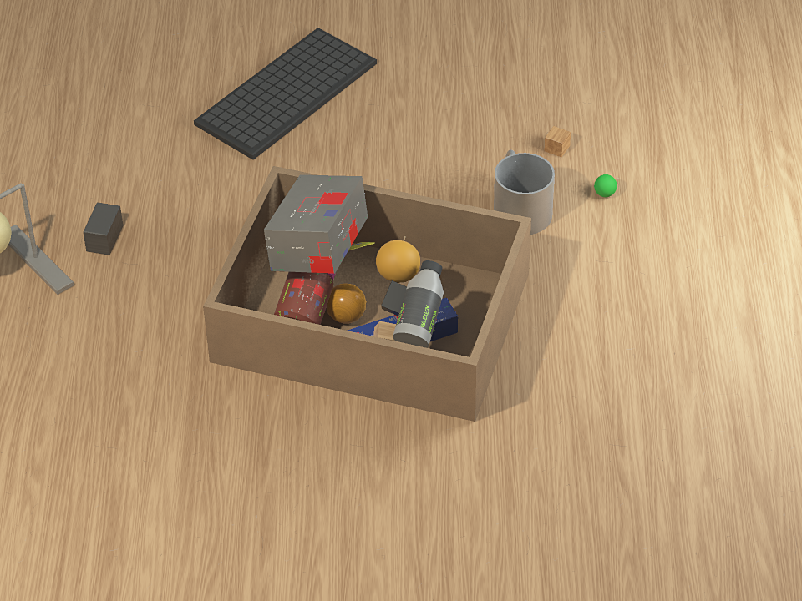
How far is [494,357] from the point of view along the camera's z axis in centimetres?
309.1

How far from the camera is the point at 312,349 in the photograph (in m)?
3.040

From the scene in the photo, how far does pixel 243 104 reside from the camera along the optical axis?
11.443 feet

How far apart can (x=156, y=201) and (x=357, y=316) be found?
42.2 cm

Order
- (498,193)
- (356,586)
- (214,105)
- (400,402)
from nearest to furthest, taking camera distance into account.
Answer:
1. (356,586)
2. (400,402)
3. (498,193)
4. (214,105)

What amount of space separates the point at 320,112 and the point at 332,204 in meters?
0.438

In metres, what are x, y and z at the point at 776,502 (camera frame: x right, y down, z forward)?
(0.512, 0.276, 2.943)

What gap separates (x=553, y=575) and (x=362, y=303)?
0.526 metres

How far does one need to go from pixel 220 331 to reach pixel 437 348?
0.318 m

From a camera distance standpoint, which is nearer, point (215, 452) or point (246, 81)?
point (215, 452)

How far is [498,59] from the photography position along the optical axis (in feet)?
11.752

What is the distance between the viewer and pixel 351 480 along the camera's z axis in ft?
9.772

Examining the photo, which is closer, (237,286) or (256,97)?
(237,286)

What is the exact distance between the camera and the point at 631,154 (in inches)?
134.65

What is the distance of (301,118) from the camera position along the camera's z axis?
347.2cm

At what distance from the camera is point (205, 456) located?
3011 mm

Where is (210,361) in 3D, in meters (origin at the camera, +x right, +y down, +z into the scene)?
(-0.277, 0.089, 3.129)
